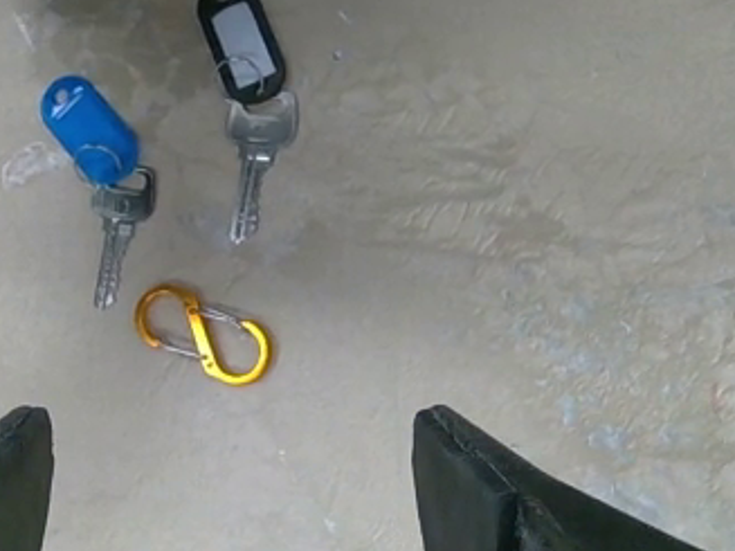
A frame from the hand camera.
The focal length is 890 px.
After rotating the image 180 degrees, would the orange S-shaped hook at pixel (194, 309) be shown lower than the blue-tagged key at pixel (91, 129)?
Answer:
no
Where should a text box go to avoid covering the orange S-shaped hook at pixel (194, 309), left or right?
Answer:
right
